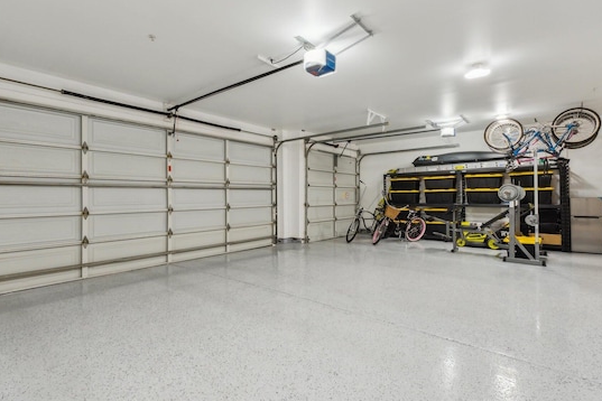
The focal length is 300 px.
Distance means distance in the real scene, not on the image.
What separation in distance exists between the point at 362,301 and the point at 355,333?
2.48 ft

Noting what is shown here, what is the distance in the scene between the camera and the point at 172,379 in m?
1.74

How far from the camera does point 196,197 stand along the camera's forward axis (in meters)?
5.29

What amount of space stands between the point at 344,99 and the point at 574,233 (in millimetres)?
5077

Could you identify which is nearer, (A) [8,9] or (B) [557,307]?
(A) [8,9]

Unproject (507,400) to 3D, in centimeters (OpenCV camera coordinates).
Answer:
(105, 103, 164)

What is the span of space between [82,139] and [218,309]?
3024 mm

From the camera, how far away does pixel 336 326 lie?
2517 mm

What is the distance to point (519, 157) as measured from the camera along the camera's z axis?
574cm

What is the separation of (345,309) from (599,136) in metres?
6.74

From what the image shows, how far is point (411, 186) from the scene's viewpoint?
796 cm

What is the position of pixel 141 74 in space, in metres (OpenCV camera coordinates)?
(-2.05, -1.62, 3.67)

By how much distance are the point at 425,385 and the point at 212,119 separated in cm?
517

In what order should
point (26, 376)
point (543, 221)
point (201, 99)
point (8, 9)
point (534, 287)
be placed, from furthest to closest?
point (543, 221)
point (201, 99)
point (534, 287)
point (8, 9)
point (26, 376)

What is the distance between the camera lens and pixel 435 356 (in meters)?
2.06

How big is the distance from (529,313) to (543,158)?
439 cm

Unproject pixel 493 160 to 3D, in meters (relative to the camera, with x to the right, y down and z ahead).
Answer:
(4.29, -0.91, 6.97)

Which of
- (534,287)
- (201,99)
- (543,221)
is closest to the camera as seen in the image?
(534,287)

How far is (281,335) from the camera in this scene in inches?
91.8

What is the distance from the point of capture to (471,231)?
554 cm

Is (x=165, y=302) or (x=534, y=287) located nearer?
(x=165, y=302)

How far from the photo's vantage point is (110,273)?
4.17 metres
